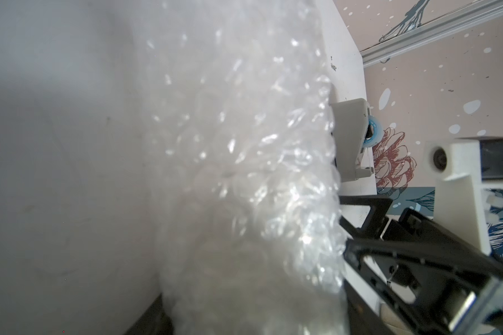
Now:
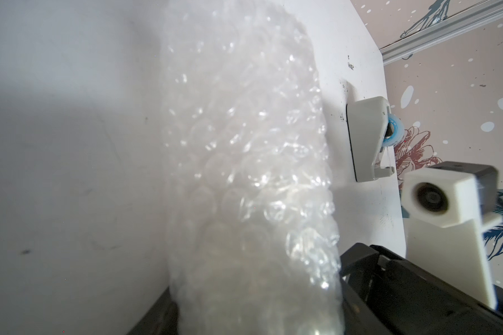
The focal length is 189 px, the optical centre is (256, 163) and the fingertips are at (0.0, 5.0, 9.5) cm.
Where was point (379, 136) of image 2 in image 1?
[360, 138]
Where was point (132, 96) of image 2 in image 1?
[92, 92]
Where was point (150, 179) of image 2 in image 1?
[114, 189]
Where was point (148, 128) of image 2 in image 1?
[111, 131]
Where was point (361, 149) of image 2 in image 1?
[343, 151]
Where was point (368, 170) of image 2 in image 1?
[350, 171]
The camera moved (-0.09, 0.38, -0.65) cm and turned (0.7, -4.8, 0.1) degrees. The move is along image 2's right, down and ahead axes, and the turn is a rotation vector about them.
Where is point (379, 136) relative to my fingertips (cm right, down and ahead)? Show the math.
Match in image 1: (360, 138)
Lens distortion: small
With the camera's turn undone = (360, 138) rotated by (-0.7, 4.8, -0.1) degrees = (381, 139)
Parallax in y = 139 - 136 = 3 px, too small to triangulate
Depth by eye ~ 26.5 cm
Right of the camera ~ 17.3 cm
Down from the camera ~ -3.5 cm
Offset = (right, down, depth) - fingertips = (17.3, -3.5, 26.5) - (0.0, 5.0, 9.5) = (17.3, -8.5, 17.0) cm
Between the fingers? no
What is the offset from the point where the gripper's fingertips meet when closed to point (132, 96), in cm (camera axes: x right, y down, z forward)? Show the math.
Match in image 1: (92, 92)
Lens distortion: small
With the camera's turn undone = (92, 92) rotated by (-0.7, 4.8, -0.1) degrees = (118, 99)
Parallax in x = 118 - 132 = -14 px
Pixels from centre = 118 - 256 = -138 px
Depth = (focal length * move right - pixels from centre * move ahead) / parallax = (189 * (-0.09) - (-138) * (-0.65)) / (-14) = (-17.01 - 89.7) / (-14) = -106.71 / (-14) = 7.6 cm
Right of the camera = (x - centre x) * depth / focal length = (132 - 256) * 7.6 / 189 = -5.0 cm
Down from the camera = (y - centre y) * depth / focal length = (96 - 163) * 7.6 / 189 = -2.7 cm
Offset = (right, down, depth) - fingertips = (-5.0, -2.7, 7.6) - (0.0, 5.0, 9.5) = (-5.0, -7.7, -1.9) cm
Between the fingers? no
